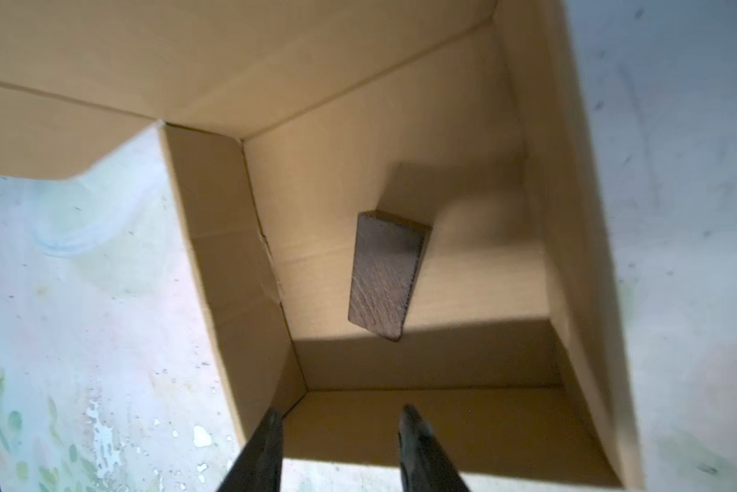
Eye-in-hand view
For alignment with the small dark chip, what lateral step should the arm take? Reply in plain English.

0.027 m to the right to line up with the small dark chip.

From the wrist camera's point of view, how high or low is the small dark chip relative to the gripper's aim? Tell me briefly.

Target offset 0.006 m up.

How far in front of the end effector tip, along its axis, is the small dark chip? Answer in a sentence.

That'd be 0.071 m.

